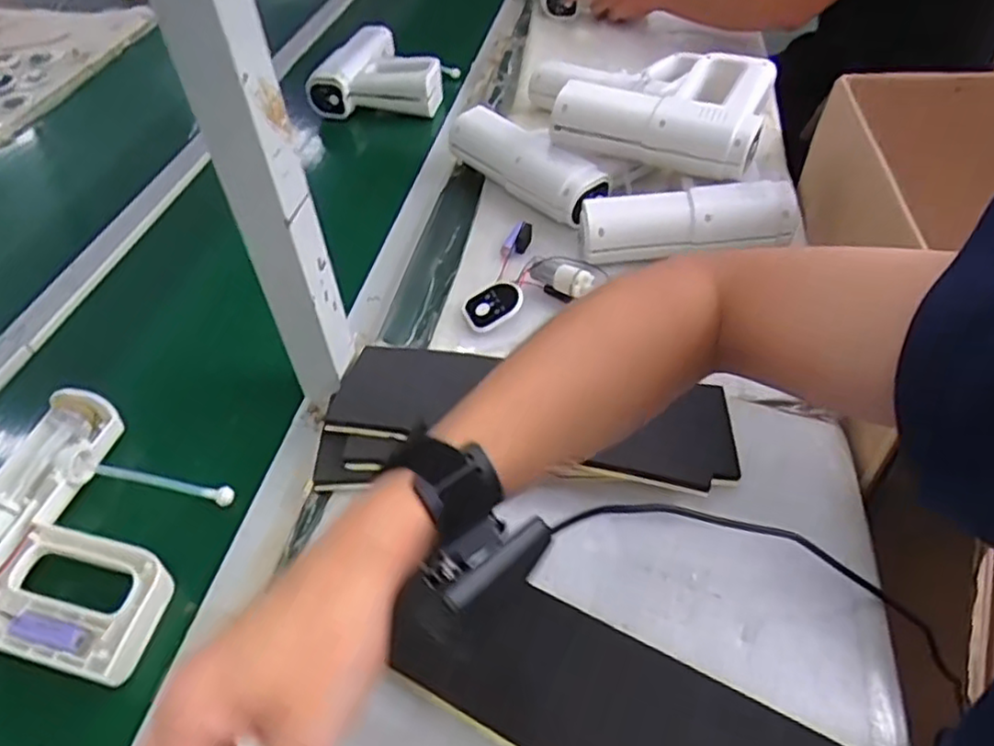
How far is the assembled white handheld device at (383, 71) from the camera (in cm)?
105.6
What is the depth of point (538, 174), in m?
0.776
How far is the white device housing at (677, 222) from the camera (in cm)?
70.8
